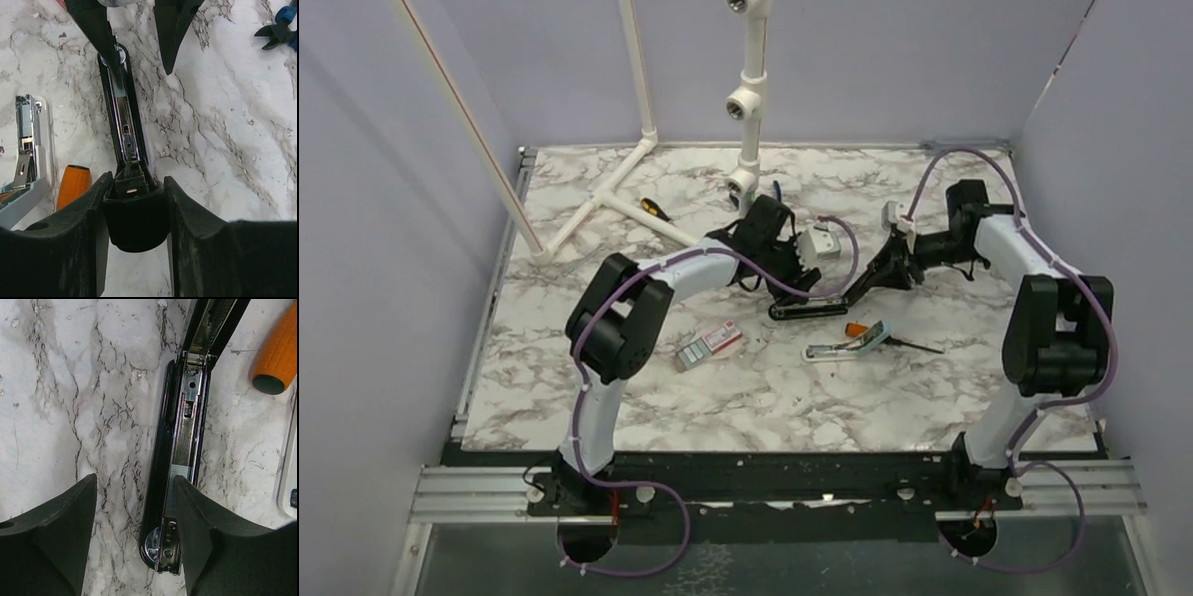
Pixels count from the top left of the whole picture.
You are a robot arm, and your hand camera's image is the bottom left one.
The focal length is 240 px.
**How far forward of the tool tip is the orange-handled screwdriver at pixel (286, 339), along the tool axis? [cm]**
7.4

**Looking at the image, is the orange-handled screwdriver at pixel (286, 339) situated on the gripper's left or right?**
right

